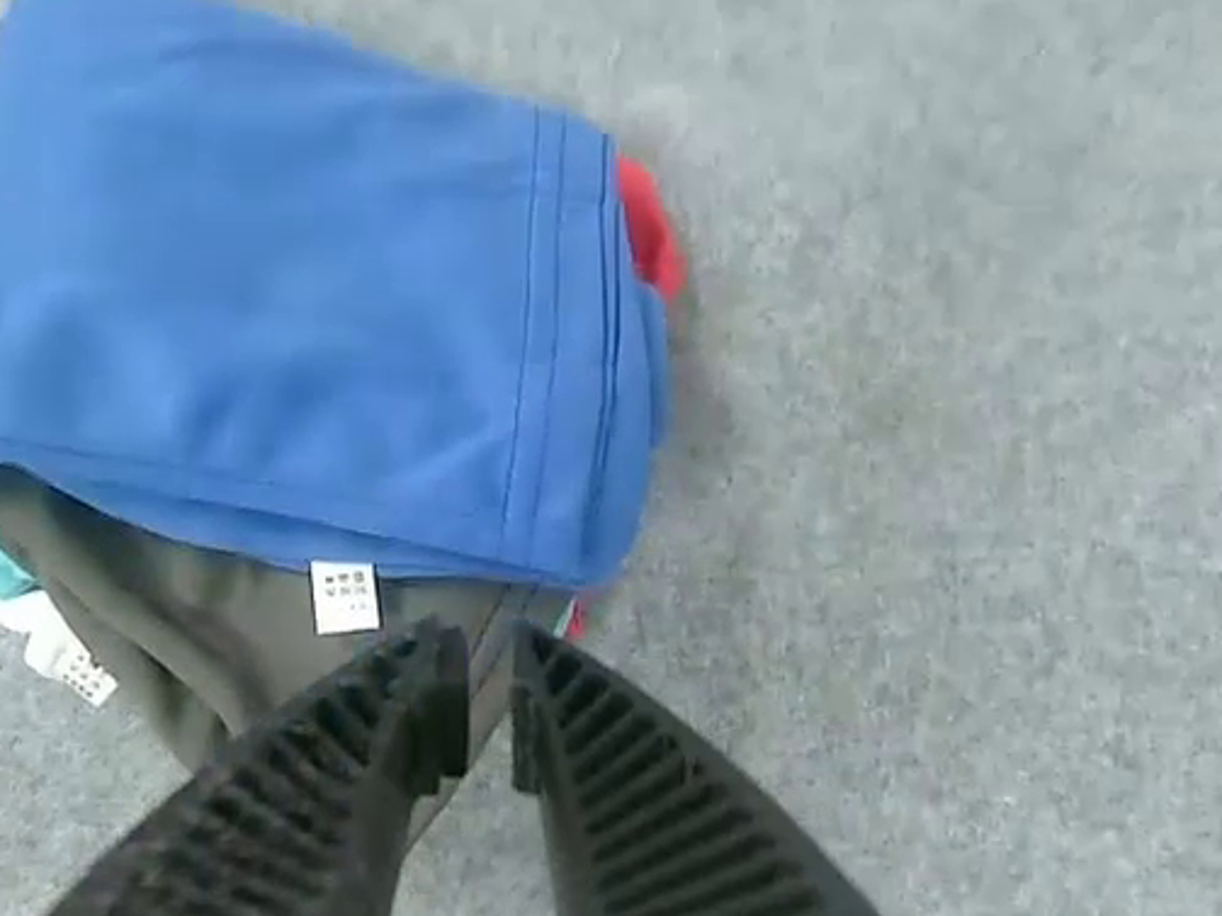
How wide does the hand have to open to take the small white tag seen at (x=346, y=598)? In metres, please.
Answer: Somewhere near 0.015 m.
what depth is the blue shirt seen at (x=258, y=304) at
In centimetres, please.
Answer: Looks like 25.0 cm.
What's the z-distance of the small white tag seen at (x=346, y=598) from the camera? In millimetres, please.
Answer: Roughly 252 mm from the viewpoint.
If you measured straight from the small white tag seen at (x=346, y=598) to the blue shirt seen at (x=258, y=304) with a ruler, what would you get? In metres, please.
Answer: Around 0.070 m, point to point.
